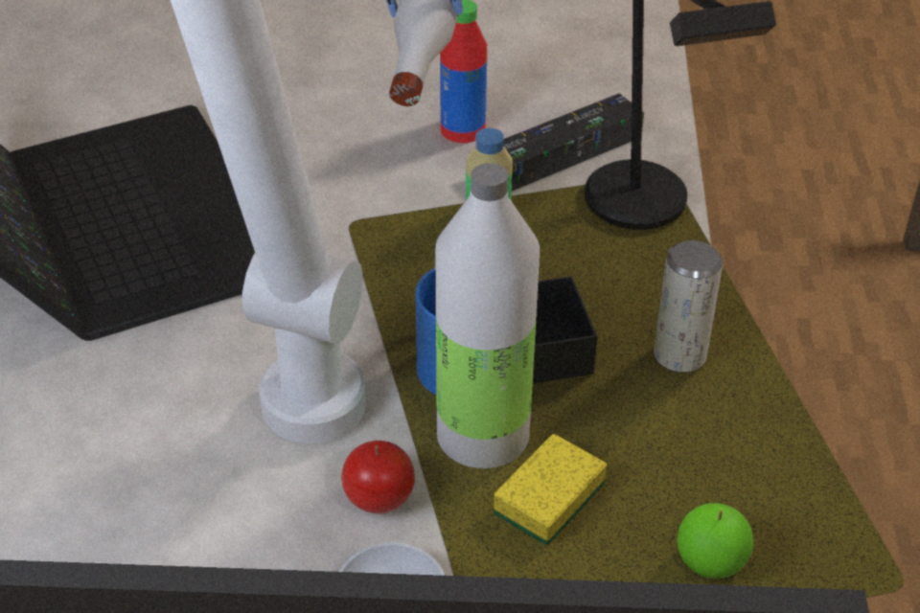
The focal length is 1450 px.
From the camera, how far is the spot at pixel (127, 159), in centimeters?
168 cm.
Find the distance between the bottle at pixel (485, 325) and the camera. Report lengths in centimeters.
123 cm.
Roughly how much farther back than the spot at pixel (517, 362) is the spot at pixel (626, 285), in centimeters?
27 cm.
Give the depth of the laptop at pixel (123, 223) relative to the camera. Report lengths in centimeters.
159 cm.
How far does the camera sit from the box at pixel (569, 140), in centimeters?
167 cm.
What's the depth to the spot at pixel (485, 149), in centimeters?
154 cm.
